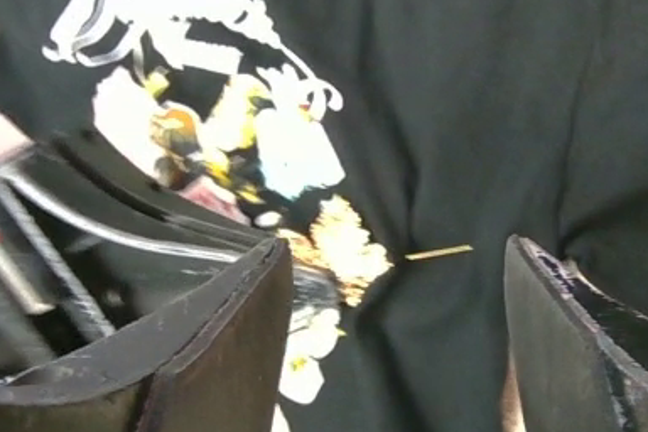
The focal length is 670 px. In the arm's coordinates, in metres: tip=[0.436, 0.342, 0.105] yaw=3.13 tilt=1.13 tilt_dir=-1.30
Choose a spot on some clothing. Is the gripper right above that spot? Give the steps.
Clothing: pixel (608, 0)
Where the gripper would land: (527, 265)
Gap right in the image ≈ 0.033 m
Gap up in the image ≈ 0.084 m
Image right, in the arm's axes = (cos(yaw), sin(yaw)) = (cos(3.13), sin(3.13)) = (-1.000, 0.012)
Image up, in the arm's axes = (-sin(yaw), cos(yaw)) = (-0.012, -1.000)
Move = gap right * image right + gap up * image up = 0.033 * (-1.000, 0.012) + 0.084 * (-0.012, -1.000) = (-0.034, -0.084) m
New position = tip + move = (0.436, 0.342) + (-0.034, -0.084) = (0.402, 0.258) m
Length of the move = sqrt((-0.034)^2 + (-0.084)^2) = 0.091 m
Lined up (within 0.02 m)? 0.091 >= 0.02, so no
